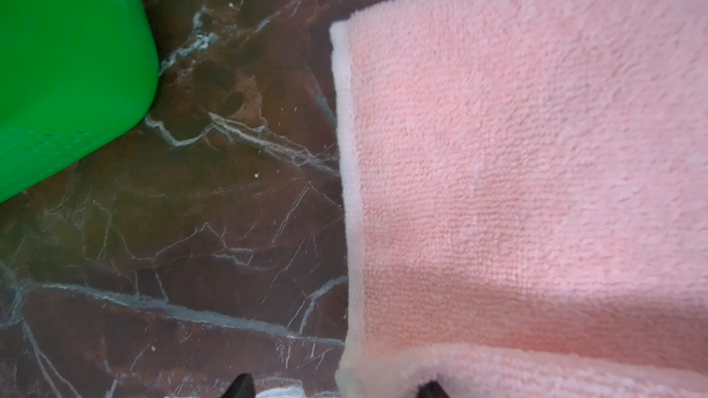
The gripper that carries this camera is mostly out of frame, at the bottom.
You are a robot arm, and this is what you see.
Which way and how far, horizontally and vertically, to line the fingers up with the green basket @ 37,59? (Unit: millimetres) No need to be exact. 101 mm left and 89 mm up to line up with the green basket @ 37,59.
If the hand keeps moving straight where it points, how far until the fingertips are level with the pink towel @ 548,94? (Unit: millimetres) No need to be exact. 51 mm or so.
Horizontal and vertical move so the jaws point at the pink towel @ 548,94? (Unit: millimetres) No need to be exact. The offset is 78 mm right and 79 mm up.
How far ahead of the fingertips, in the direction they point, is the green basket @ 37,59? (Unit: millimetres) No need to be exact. About 54 mm, forward only.
